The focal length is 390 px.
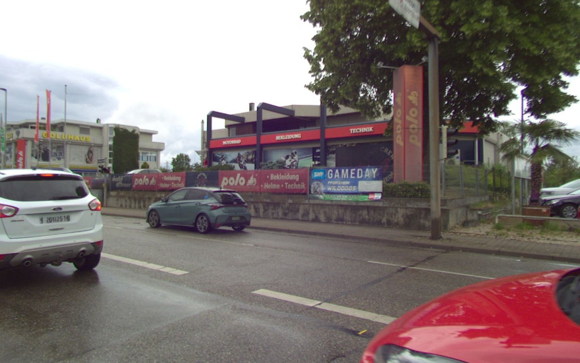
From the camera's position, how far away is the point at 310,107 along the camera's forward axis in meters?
43.0

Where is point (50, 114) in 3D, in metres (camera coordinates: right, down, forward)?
(-20.26, -5.54, 31.46)

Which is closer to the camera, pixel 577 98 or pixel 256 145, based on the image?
pixel 577 98

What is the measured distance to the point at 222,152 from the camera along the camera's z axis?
41.5 metres

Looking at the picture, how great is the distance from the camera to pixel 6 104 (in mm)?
34572

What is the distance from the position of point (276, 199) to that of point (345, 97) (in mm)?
6620

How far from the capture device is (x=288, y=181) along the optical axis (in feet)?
52.4

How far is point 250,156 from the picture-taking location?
3927cm

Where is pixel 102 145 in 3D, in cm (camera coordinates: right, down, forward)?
(-3477, -640, 6979)

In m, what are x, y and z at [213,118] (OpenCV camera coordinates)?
(-8.49, -6.79, 42.56)

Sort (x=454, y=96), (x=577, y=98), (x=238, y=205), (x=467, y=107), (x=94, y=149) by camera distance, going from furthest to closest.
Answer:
(x=94, y=149), (x=454, y=96), (x=467, y=107), (x=577, y=98), (x=238, y=205)

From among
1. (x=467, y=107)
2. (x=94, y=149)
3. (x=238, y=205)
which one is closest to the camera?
(x=238, y=205)

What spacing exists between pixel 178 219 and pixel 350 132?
72.8 ft

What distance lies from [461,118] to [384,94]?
13.2 feet

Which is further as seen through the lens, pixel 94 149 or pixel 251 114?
pixel 94 149

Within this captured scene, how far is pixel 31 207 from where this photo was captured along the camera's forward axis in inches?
196

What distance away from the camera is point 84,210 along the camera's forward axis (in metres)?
5.58

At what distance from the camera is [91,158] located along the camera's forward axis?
6881cm

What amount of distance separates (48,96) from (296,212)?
2646 centimetres

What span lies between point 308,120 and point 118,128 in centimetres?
4221

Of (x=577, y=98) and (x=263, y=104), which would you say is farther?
(x=263, y=104)

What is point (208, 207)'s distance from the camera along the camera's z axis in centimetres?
1170

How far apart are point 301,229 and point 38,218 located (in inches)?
345
